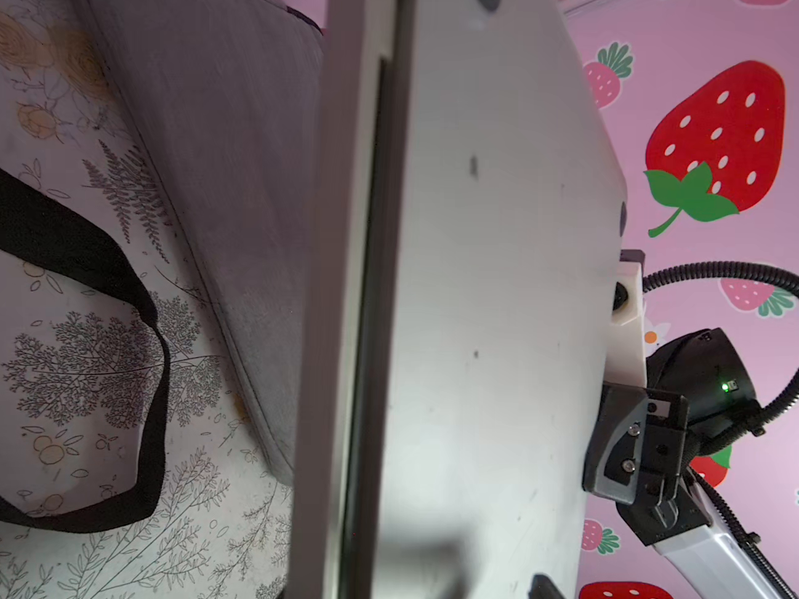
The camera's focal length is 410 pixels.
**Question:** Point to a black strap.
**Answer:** <40, 253>

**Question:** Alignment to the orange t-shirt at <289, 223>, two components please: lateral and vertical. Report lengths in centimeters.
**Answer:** not visible

